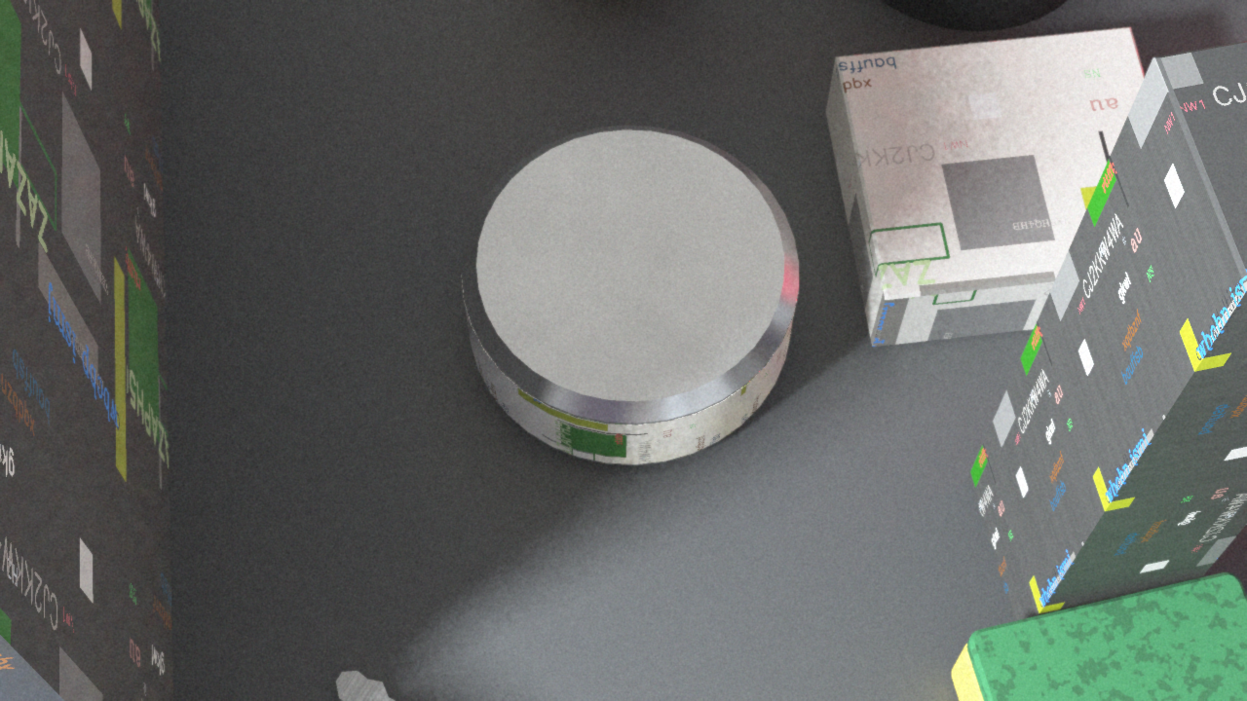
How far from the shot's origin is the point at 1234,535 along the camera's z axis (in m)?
0.426

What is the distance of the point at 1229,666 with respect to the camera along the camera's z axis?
43.8 cm

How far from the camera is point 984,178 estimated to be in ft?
1.624

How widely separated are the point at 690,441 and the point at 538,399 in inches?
1.63

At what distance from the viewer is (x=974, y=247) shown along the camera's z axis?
1.595 feet

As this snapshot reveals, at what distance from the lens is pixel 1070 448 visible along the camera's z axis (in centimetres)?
40.4

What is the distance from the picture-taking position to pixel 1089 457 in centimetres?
39.2

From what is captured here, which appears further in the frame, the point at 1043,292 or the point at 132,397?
the point at 1043,292

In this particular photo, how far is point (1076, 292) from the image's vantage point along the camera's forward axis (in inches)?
14.98

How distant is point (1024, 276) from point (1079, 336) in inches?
3.95

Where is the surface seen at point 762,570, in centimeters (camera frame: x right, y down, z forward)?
(3.5, 5.5, 47.9)

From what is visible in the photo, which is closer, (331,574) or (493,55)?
(331,574)

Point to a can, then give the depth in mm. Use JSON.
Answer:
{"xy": [629, 293], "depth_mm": 473}

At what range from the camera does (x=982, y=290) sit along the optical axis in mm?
483

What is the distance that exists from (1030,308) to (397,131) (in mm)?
180

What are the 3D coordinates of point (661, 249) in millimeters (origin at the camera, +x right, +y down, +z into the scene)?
(10, -25, 479)

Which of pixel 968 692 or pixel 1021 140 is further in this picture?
pixel 1021 140

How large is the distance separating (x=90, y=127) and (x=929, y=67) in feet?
0.714
